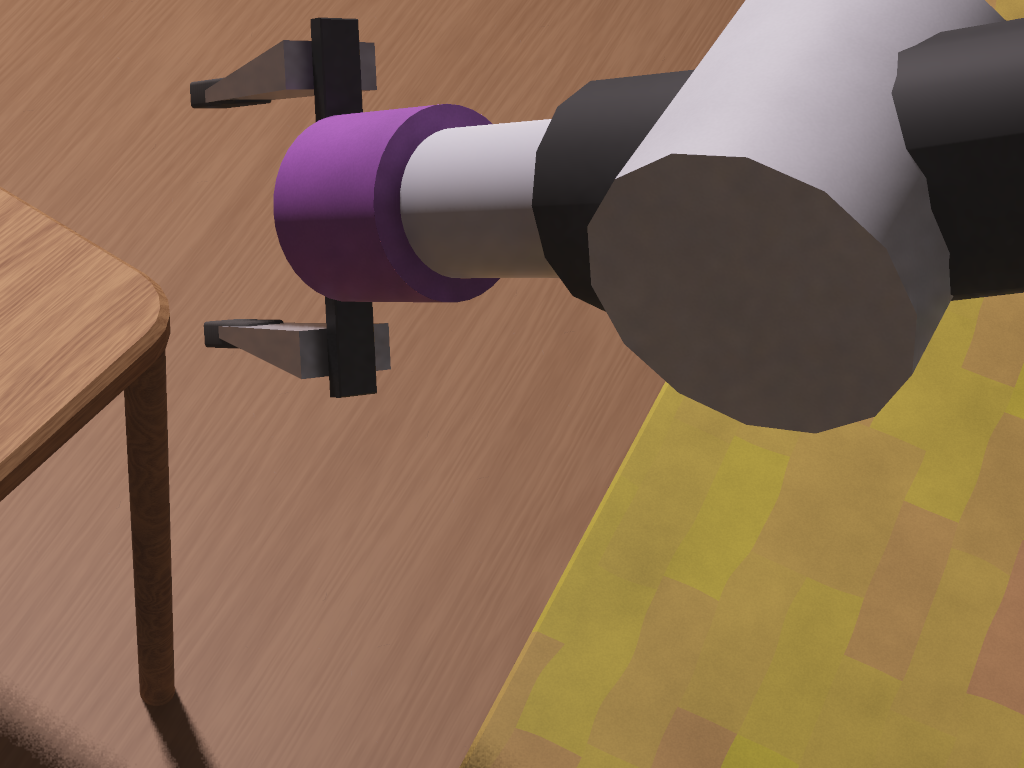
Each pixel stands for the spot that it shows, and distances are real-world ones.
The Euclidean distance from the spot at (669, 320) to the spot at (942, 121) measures 0.081 metres.
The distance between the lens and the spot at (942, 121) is 0.460 metres.
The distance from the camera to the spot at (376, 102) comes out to 2.113 metres.
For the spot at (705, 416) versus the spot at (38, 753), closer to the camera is the spot at (705, 416).
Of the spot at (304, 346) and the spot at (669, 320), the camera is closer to the spot at (669, 320).
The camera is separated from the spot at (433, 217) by 0.581 metres.
